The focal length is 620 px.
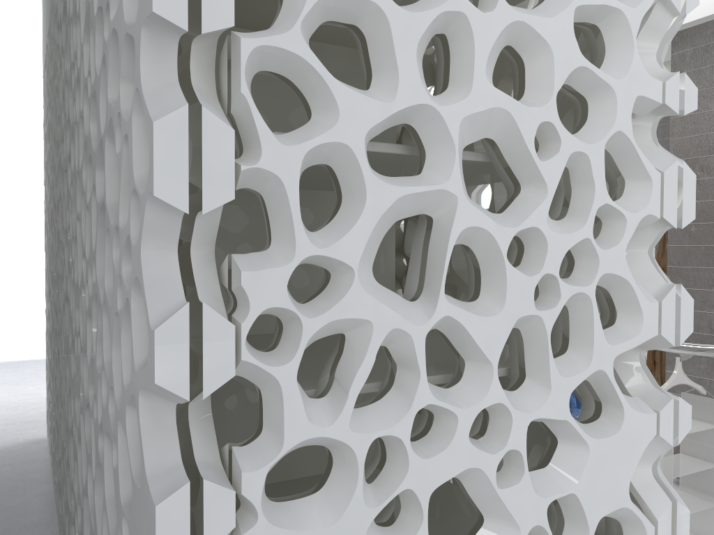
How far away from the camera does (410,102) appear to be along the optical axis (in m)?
1.09

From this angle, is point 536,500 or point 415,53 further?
point 536,500

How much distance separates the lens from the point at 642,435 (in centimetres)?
141

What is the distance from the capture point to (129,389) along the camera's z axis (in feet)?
3.66

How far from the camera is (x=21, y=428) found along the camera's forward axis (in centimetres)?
562

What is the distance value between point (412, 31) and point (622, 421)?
37.6 inches

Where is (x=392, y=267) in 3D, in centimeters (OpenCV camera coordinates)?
(13, 0, 218)

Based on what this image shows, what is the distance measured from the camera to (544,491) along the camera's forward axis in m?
1.29

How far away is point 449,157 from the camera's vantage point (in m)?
1.15

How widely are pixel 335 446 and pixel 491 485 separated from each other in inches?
13.8

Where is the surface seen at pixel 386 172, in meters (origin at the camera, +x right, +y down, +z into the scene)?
(0.07, -0.24, 1.56)

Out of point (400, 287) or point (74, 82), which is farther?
point (400, 287)

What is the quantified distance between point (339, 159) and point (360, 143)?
0.05 m

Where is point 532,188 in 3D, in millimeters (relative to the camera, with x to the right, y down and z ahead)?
(361, -163, 1272)

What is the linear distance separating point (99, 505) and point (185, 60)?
1.23m

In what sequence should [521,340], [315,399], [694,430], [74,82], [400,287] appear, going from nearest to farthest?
1. [315,399]
2. [521,340]
3. [74,82]
4. [400,287]
5. [694,430]

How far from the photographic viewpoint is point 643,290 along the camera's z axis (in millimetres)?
1454

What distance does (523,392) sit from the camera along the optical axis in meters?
1.29

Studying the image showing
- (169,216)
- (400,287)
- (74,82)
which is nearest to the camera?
(169,216)

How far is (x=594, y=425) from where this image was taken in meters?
1.40

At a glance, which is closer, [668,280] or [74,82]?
[668,280]

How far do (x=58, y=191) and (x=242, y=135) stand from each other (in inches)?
105

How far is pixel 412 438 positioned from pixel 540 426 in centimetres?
67
